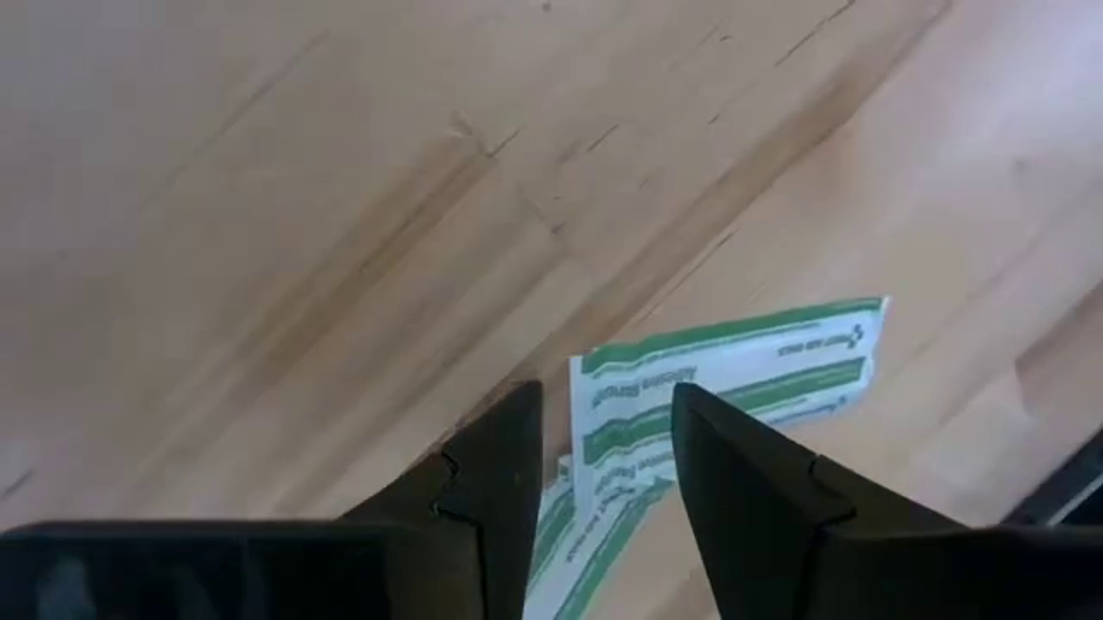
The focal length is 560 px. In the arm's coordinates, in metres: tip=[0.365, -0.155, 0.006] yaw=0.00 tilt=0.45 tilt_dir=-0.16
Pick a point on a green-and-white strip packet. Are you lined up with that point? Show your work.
Green-and-white strip packet: pixel (783, 362)
Going straight down, the gripper lands at: (602, 406)
Gap right in the picture: about 0.046 m
Gap up in the picture: about 0.000 m
Picture right, in the arm's axes = (cos(yaw), sin(yaw)) = (cos(0.00), sin(0.00)) = (1.000, 0.000)
Picture up, in the arm's axes = (-sin(yaw), cos(yaw)) = (0.000, 1.000)
Move = gap right * picture right + gap up * picture up = 0.046 * (1.000, 0.000) + 0.000 * (0.000, 1.000) = (0.046, 0.000) m
Goal = tip + move = (0.365, -0.155) + (0.046, 0.000) = (0.411, -0.155) m
Distance to move = sqrt(0.046^2 + 0.000^2) = 0.046 m
Lined up (within 0.02 m)? 0.046 >= 0.02, so no
